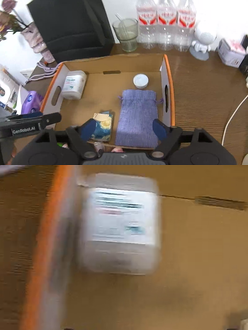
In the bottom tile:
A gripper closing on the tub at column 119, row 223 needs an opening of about 0.07 metres.
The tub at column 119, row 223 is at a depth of 0.28 metres.
